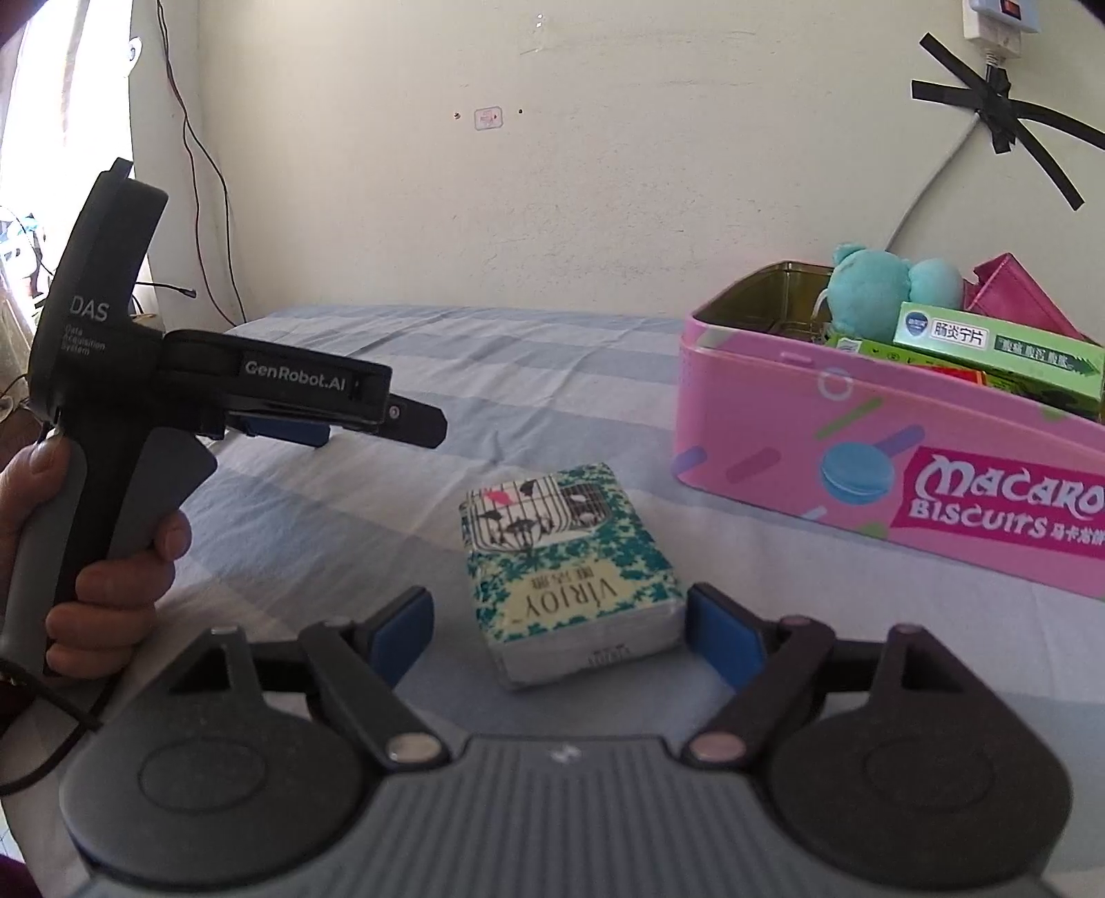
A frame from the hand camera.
Prompt: If this image had been mistakenly mirrored left-to-right, on which side of the green-and-white tissue pack would the teal plush toy appear, right or left?
A: right B: left
Response: B

Prompt: Someone directly in front of the camera, looking back at it, wants to face the teal plush toy. Should they turn left or right?
A: right B: left
Response: B

Prompt: Reading the photo as a north-up map, which of the teal plush toy or the green-and-white tissue pack would you reach first when walking in from its southern edge?
A: the teal plush toy B: the green-and-white tissue pack
Response: B

Prompt: Consider two claims. First: the green-and-white tissue pack is farther from the lens than the teal plush toy. Second: the teal plush toy is farther from the lens than the green-and-white tissue pack. Which one is wrong, the second claim or the first claim?
A: the first claim B: the second claim
Response: A

Prompt: Towing the teal plush toy and the green-and-white tissue pack away from the lens together, is the green-and-white tissue pack the trailing one?
A: yes B: no
Response: A

